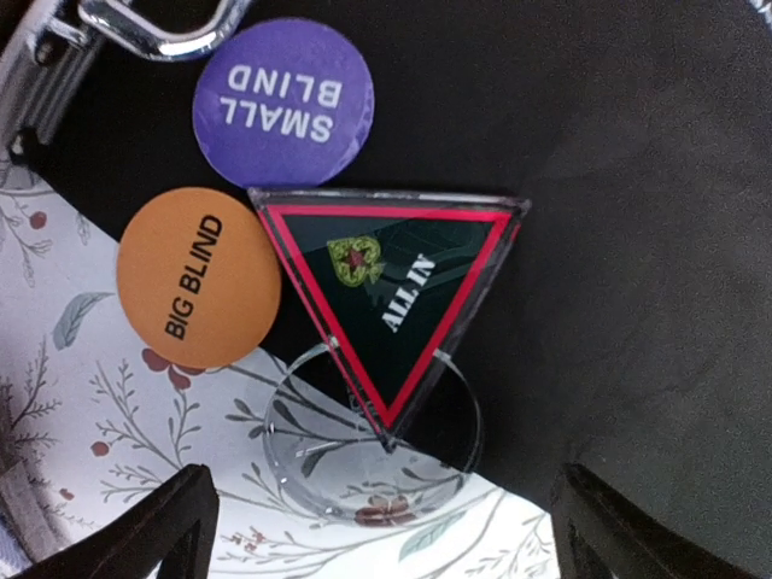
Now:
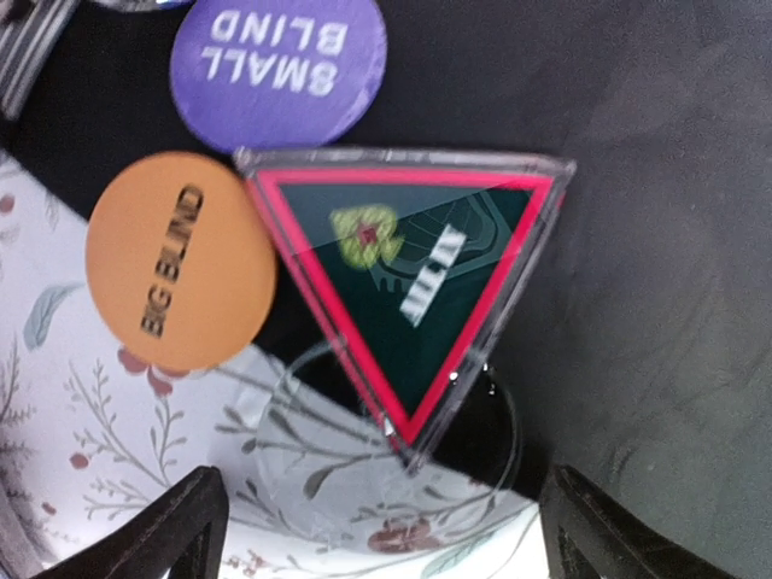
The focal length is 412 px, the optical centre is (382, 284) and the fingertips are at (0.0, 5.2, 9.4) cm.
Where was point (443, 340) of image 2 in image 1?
[417, 343]
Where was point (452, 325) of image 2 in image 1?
[425, 330]
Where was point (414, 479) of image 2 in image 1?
[394, 461]
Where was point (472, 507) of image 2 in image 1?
[443, 487]
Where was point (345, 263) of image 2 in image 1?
[339, 281]
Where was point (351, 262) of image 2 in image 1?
[344, 280]
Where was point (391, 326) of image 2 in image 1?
[374, 331]
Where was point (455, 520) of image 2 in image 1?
[429, 498]
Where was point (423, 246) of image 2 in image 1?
[402, 267]
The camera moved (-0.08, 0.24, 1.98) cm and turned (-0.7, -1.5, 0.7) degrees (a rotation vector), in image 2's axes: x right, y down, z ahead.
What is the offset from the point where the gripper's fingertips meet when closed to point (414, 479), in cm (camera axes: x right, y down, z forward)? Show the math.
Match in image 1: (394, 461)
Lens distortion: too large to triangulate
Depth ≈ 9.6 cm
Right of the camera ≈ 0.8 cm
Down from the camera ≈ 4.9 cm
From the fingertips = (right, down, depth) - fingertips = (0.8, 4.9, 9.6) - (0.0, 5.2, 9.4) = (0.8, -0.3, 0.2) cm
If I closed now, would that point be between the fingertips? yes
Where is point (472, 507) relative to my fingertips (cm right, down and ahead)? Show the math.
Match in image 1: (443, 487)
Lens distortion: too large to triangulate
Depth ≈ 9.8 cm
Right of the camera ≈ 2.4 cm
Down from the camera ≈ 6.0 cm
From the fingertips = (right, down, depth) - fingertips = (2.4, 6.0, 9.8) - (0.0, 5.2, 9.4) = (2.4, 0.8, 0.4) cm
If I closed now, would that point be between the fingertips? maybe
